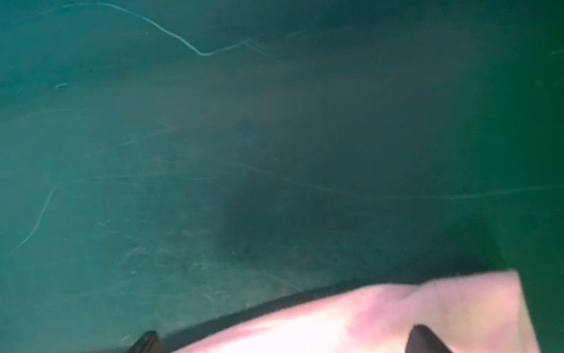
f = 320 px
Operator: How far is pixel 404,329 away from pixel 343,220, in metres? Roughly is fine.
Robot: 0.04 m
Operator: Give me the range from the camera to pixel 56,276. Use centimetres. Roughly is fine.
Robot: 13 cm
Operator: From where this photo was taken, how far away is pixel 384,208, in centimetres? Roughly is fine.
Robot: 11 cm
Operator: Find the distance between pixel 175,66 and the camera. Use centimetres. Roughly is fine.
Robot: 12 cm
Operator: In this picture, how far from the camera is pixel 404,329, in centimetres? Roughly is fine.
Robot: 11 cm
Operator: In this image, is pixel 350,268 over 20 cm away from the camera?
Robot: No
